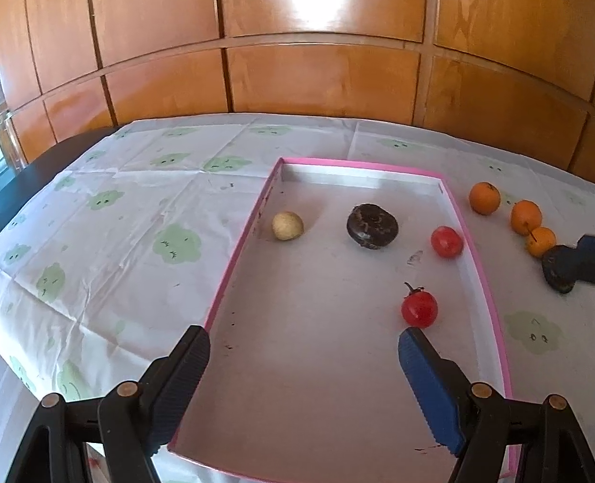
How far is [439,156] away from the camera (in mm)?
404

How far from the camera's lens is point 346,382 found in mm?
170

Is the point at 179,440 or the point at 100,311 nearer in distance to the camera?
the point at 179,440

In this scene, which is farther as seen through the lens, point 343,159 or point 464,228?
point 343,159

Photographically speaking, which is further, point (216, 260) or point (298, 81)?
point (298, 81)

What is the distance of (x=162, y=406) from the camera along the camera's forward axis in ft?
0.217

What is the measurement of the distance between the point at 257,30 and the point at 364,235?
471 mm

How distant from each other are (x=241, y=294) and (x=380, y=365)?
0.116 meters

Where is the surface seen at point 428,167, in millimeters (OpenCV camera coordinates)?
(185, -106, 378)

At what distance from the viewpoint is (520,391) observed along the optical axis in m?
0.148

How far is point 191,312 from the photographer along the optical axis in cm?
21.6

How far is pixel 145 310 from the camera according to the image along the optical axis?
8.57 inches

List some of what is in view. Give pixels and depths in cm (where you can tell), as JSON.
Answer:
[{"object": "tomato", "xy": [446, 241], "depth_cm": 23.1}, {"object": "tray", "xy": [482, 270]}, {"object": "dark fruit", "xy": [373, 226], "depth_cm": 24.1}]

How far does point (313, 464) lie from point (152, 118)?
0.772 m

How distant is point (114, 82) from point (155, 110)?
0.165 m

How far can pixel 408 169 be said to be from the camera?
12.23 inches

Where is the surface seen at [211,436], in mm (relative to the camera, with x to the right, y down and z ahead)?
(-53, 117, 142)

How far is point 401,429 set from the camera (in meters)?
0.143
